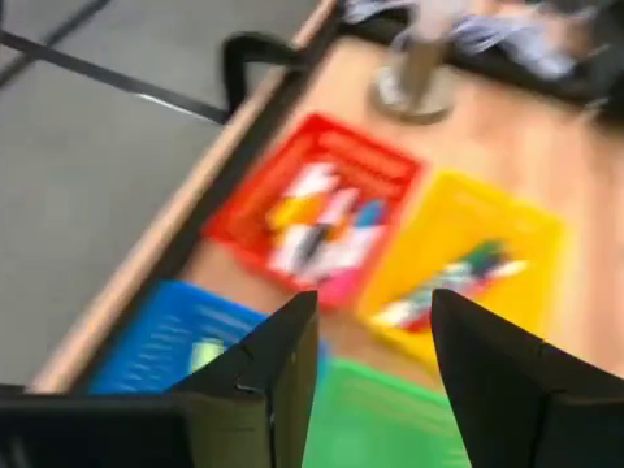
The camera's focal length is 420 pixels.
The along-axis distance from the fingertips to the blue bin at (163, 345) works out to 15 centimeters.
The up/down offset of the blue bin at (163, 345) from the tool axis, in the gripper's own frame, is 11 centimeters down.
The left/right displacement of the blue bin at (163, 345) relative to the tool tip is 13 centimeters to the left.
